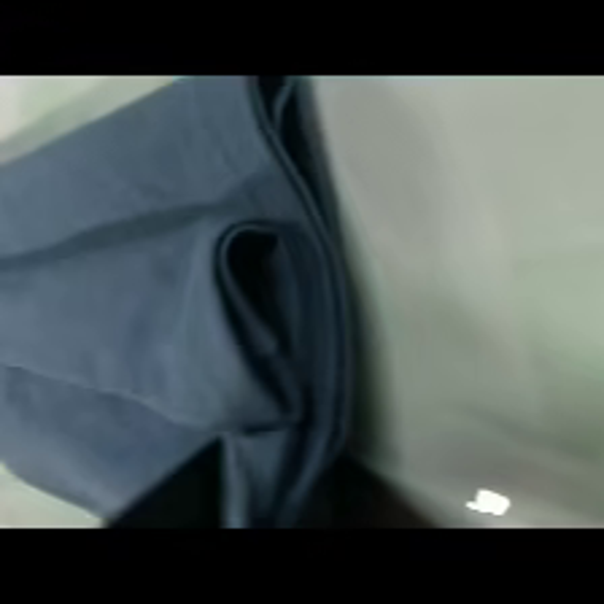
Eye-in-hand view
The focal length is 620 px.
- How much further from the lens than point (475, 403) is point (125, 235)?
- The distance from the camera to point (125, 235) minus the distance to point (475, 403) comes out to 6.6cm.
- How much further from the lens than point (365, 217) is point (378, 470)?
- The distance from the camera to point (378, 470) minus the distance to point (365, 217) comes out to 3.4cm.
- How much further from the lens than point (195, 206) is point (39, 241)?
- The distance from the camera to point (39, 241) minus the distance to point (195, 206) comes out to 5.5cm.
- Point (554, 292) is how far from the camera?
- As far as I can tell, point (554, 292) is 11.3cm from the camera.
